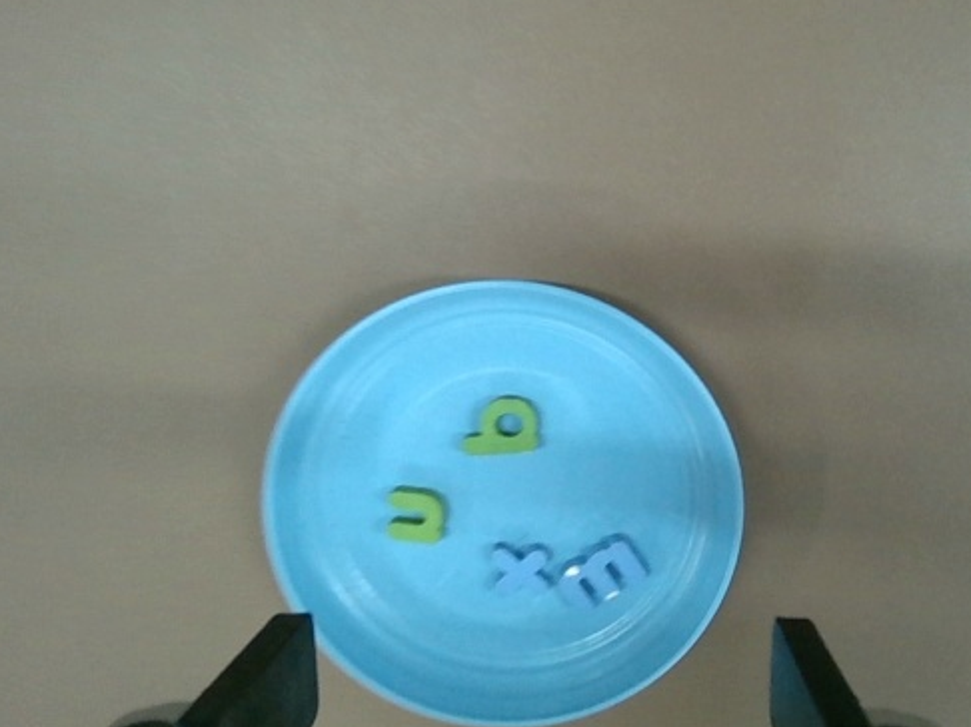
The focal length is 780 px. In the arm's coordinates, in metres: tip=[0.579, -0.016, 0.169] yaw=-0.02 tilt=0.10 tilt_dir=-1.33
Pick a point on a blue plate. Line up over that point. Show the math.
Blue plate: pixel (502, 470)
Going straight down, the gripper lands at: (557, 437)
Offset right in the picture ≈ -0.025 m
Offset up in the picture ≈ -0.013 m
Picture right, in the arm's axes = (cos(yaw), sin(yaw)) = (cos(-0.02), sin(-0.02)) = (1.000, -0.020)
Picture up, in the arm's axes = (-sin(yaw), cos(yaw)) = (0.020, 1.000)
Move = offset right × picture right + offset up × picture up = -0.025 × (1.000, -0.020) + (-0.013) × (0.020, 1.000) = (-0.025, -0.012) m
New position = tip + move = (0.579, -0.016) + (-0.025, -0.012) = (0.554, -0.028) m
Length of the move = √((-0.025)² + (-0.012)²) = 0.028 m
Lined up before moving (within 0.02 m)? 0.028 ≥ 0.02, so no
